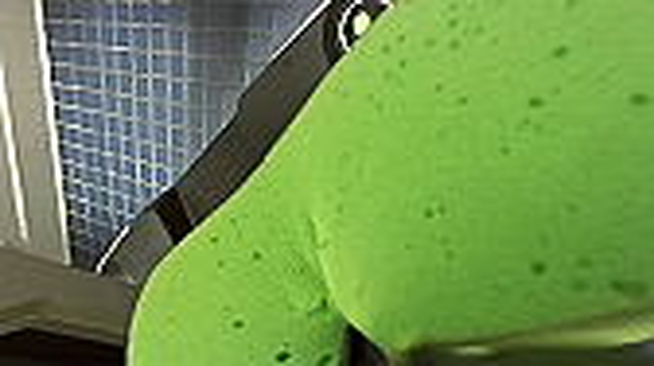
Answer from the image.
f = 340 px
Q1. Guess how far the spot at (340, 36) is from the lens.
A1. around 29.8 cm

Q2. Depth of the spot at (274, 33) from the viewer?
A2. around 61.4 cm

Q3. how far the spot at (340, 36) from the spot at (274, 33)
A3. around 36.2 cm

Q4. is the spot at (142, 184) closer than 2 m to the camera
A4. yes

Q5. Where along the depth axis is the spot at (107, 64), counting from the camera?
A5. around 80.7 cm

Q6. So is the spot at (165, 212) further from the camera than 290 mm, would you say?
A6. yes

